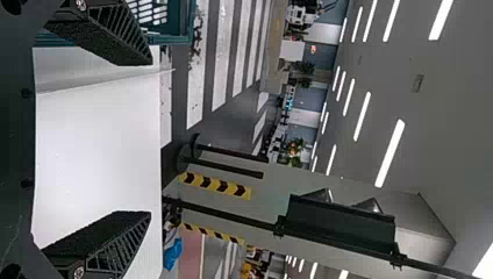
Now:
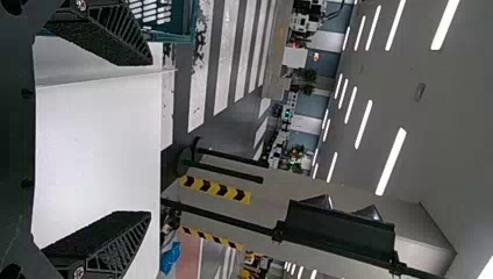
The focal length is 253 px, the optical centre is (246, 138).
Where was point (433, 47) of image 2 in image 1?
[431, 37]
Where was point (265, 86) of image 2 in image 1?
[263, 80]
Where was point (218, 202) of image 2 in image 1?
[218, 199]
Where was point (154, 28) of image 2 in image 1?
[150, 29]
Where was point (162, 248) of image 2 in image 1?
[164, 244]
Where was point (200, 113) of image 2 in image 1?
[198, 109]
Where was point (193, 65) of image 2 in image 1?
[190, 61]
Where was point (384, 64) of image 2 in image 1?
[382, 55]
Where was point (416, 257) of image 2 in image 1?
[416, 248]
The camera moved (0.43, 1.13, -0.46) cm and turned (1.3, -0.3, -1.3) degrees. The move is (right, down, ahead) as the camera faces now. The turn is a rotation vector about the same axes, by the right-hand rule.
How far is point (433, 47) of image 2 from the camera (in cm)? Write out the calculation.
In image 1: (431, 37)
Lens distortion: small
With the camera's turn undone = (431, 37) rotated by (-1.3, 0.3, 1.3) degrees = (434, 47)
Disparity in x = 434 − 433 = 1 px, too small to triangulate
Depth by eye ≈ 345.1 cm
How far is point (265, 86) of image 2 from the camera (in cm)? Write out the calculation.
In image 1: (263, 80)
Lens distortion: small
With the camera's turn undone = (263, 80) rotated by (-1.3, 0.3, 1.3) degrees = (265, 86)
Disparity in x = 265 − 265 = 0 px, too small to triangulate
Depth by eye ≈ 665.8 cm
